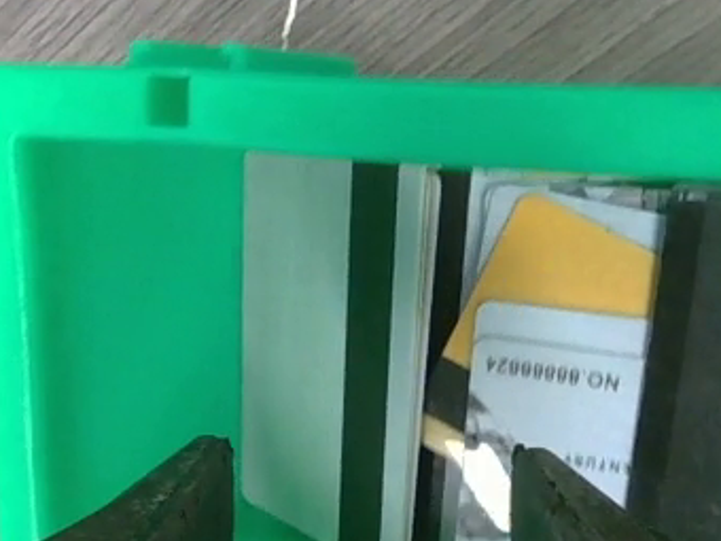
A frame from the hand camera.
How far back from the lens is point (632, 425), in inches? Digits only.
6.4

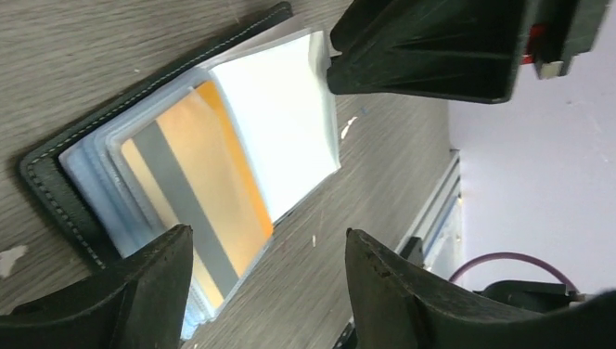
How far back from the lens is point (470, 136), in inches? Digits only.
23.1

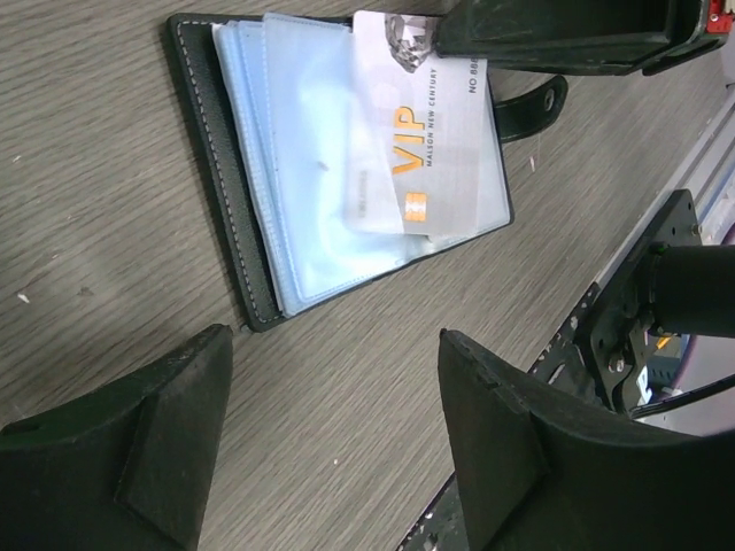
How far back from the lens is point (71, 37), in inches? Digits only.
5.3

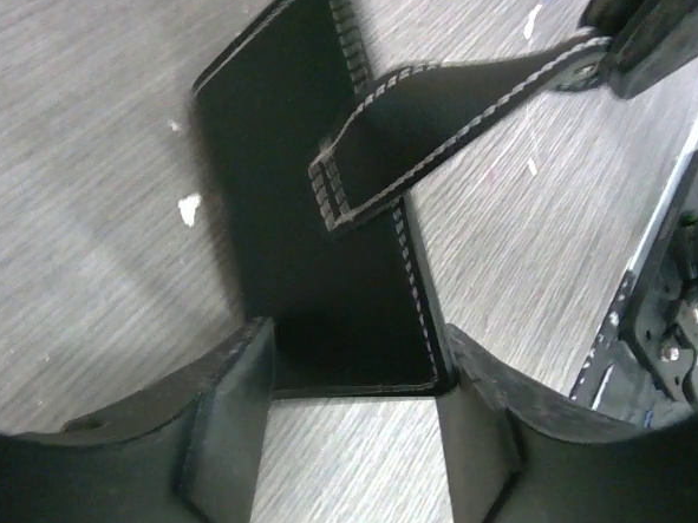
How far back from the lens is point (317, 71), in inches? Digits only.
4.9

